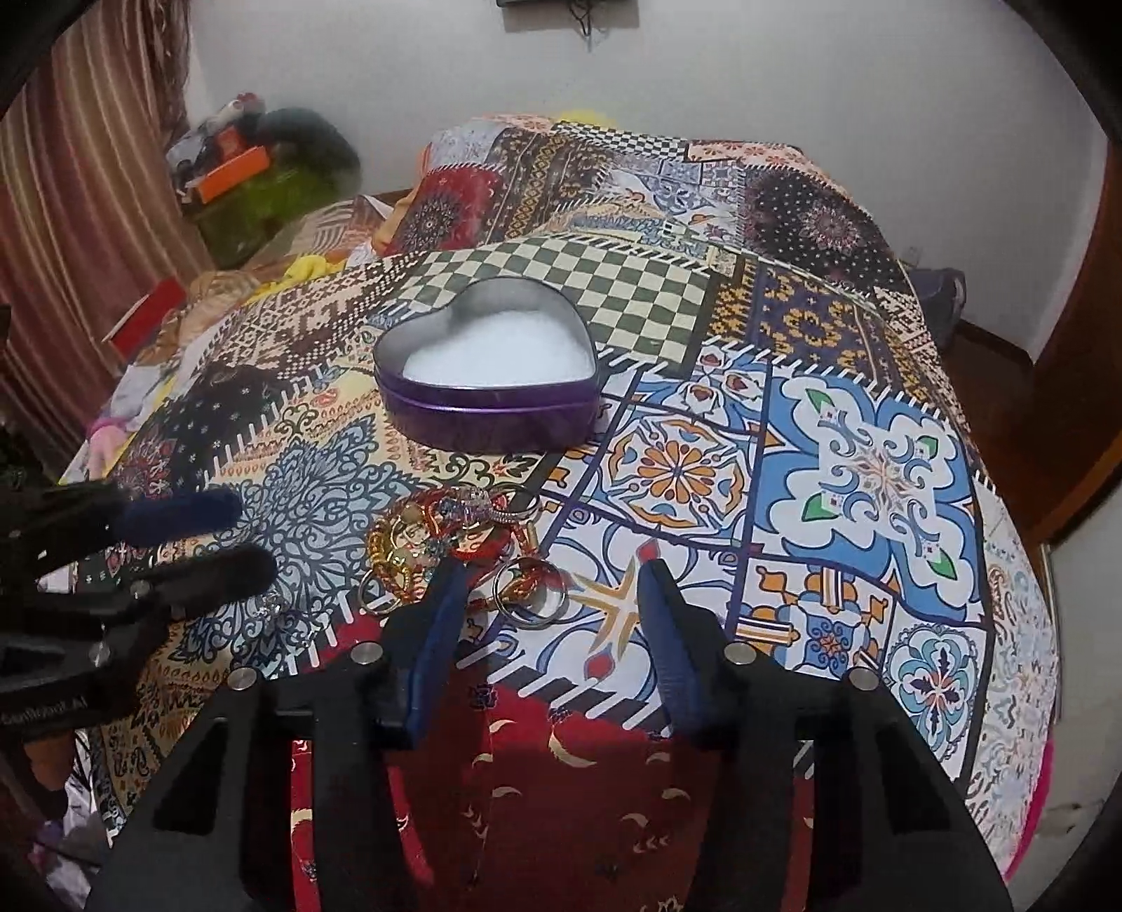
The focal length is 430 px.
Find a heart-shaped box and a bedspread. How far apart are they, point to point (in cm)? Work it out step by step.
Heart-shaped box: at (543, 416), depth ≈ 17.0 cm
Bedspread: at (780, 445), depth ≈ 17.6 cm
Gap in the image plane ≈ 10.8 cm
Depth gap = 17.6 - 17.0 = 0.6 cm
Total distance = √(gap in the image plane² + depth gap²) = √(10.8² + 0.6²) = 10.8 cm
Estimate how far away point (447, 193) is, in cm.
53.7
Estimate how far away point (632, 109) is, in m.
0.994
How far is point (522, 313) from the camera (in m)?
0.212
